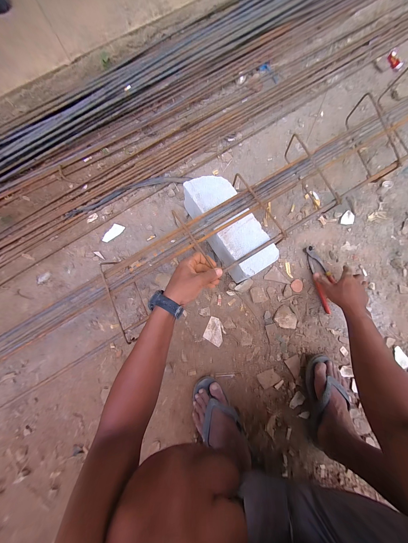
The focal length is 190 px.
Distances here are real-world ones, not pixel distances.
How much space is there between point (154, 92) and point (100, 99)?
0.20 meters

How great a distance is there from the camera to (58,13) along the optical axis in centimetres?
72.4

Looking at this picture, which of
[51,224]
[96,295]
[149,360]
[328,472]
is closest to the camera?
[149,360]

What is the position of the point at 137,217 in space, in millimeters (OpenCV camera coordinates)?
(-233, -189, 656)

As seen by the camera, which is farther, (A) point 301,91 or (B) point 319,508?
(A) point 301,91

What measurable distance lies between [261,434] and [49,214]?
0.99 metres

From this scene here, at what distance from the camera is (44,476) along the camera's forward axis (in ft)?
1.73

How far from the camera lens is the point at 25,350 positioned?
23.29 inches

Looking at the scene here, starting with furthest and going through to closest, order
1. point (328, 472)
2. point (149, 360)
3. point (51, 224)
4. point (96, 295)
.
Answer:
point (51, 224), point (328, 472), point (96, 295), point (149, 360)

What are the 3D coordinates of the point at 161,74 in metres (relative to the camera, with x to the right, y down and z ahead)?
(-0.155, -0.726, 0.686)

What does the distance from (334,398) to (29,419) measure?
0.87 m

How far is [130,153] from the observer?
698mm

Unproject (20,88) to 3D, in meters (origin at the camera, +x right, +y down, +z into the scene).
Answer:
(-0.654, -0.654, 0.664)

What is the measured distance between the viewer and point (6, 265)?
0.63 metres

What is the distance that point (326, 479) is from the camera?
50.7 centimetres

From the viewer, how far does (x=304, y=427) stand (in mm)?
537

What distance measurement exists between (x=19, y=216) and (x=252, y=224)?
803 millimetres

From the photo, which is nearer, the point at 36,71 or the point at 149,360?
the point at 149,360

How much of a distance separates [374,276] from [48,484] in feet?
3.77

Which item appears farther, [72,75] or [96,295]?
[72,75]

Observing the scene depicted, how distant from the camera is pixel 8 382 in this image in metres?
0.58

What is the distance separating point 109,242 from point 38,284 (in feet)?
0.88

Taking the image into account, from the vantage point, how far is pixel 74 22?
0.71 metres
